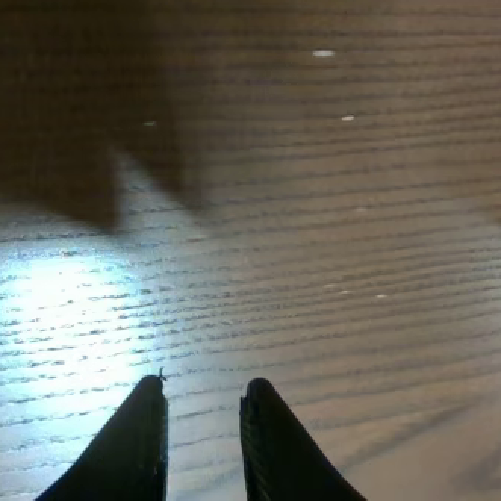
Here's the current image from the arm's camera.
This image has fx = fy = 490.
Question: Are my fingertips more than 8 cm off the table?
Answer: No

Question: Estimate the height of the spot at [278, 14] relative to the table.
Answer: ~0.0 cm

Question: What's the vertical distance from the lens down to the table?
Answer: ~11.3 cm

